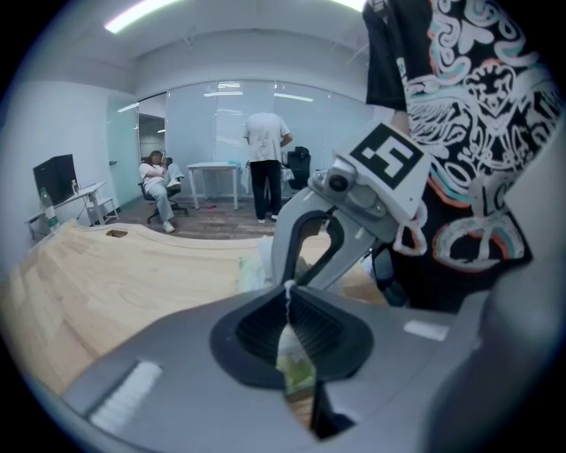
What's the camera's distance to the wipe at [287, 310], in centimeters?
10.2 cm
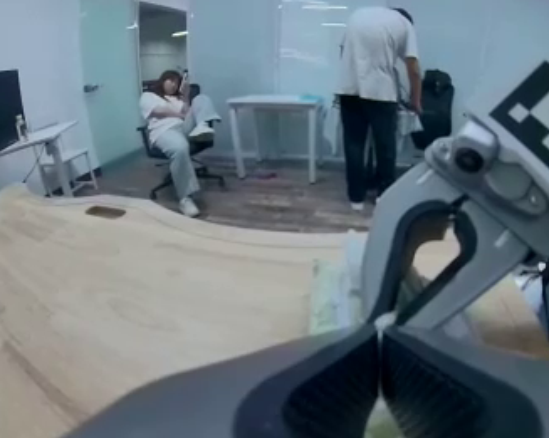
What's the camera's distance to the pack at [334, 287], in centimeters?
19.4 cm
